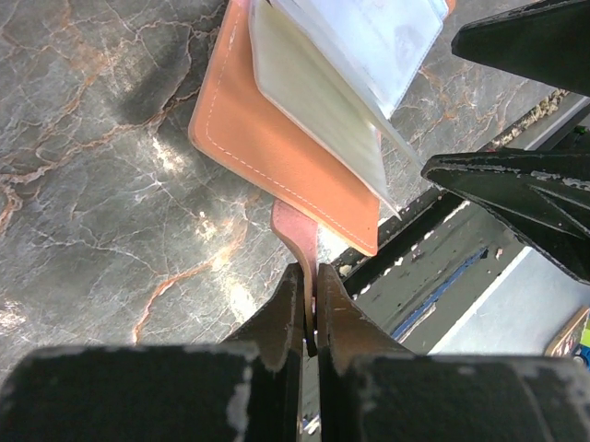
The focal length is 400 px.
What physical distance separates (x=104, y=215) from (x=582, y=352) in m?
0.830

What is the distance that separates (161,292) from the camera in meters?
0.169

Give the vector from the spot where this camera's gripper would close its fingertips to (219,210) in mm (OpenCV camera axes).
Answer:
(-38, -24, 25)

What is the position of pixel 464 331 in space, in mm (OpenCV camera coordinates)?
(160, 105, 367)

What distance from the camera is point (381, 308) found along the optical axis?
10.74 inches

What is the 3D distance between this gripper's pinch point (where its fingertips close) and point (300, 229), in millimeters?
17

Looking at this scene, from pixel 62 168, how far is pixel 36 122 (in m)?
0.016

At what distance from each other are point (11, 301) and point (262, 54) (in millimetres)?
117

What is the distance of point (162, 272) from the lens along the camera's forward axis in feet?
0.548

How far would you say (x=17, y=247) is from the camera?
13.4 cm

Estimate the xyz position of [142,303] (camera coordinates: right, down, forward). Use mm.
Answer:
(-62, 34, 166)

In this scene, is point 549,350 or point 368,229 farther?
point 549,350

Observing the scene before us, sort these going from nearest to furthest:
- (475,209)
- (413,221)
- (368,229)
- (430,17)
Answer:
1. (368,229)
2. (430,17)
3. (413,221)
4. (475,209)

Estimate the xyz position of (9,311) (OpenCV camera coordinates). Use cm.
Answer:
(-9.5, 3.0, 13.8)

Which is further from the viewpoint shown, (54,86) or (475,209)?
(475,209)

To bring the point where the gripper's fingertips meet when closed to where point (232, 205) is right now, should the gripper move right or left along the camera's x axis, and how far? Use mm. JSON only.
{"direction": "left", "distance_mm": 33}

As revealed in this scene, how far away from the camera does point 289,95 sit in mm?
142

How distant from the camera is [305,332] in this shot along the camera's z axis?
0.288ft

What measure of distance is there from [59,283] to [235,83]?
0.093 metres

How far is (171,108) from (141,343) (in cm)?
10.0

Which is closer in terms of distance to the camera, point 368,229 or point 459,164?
point 459,164

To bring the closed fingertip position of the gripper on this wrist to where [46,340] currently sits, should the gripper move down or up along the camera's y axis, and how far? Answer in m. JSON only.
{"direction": "down", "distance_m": 0.024}

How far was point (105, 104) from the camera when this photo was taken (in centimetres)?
13.6

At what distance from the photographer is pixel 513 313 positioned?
17.19 inches

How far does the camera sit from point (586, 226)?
13.0cm

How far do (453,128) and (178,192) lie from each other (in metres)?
0.189

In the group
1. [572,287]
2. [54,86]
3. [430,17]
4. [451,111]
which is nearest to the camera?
[54,86]
